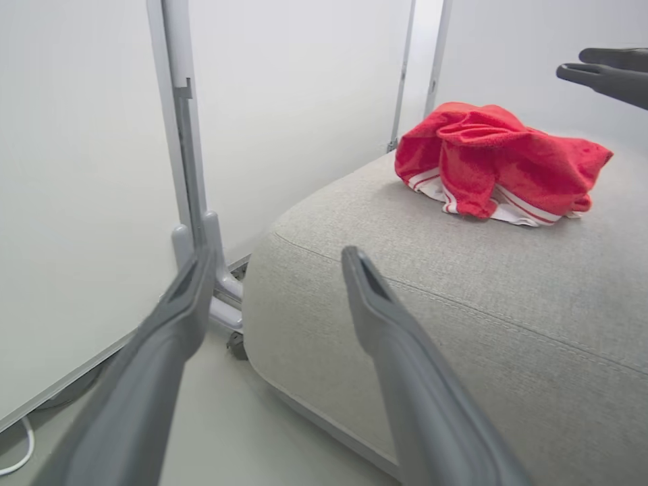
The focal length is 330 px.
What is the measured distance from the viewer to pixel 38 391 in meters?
0.466

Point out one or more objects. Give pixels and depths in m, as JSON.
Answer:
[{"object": "seat", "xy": [487, 270], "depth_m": 0.331}]

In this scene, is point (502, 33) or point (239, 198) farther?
point (502, 33)

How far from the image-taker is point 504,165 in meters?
0.380

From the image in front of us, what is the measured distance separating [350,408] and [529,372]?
0.200 metres

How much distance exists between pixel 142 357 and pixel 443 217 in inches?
15.26

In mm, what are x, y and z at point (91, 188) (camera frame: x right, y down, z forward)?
(-348, -82, 454)

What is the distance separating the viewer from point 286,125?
84.0 cm

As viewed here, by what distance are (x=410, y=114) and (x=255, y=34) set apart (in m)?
1.099

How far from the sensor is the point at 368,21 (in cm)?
106.1

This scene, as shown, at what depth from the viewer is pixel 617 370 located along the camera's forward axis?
0.863 ft

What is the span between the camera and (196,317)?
8.5 cm

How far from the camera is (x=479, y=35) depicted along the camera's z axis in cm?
130.0

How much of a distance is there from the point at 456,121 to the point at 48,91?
1.657 ft

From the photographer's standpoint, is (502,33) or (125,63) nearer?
(125,63)

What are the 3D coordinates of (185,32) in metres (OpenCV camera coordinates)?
(-0.232, -0.356, 0.513)

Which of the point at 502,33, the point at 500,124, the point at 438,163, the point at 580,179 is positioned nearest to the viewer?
the point at 580,179

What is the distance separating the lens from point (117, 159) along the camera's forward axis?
1.570 feet
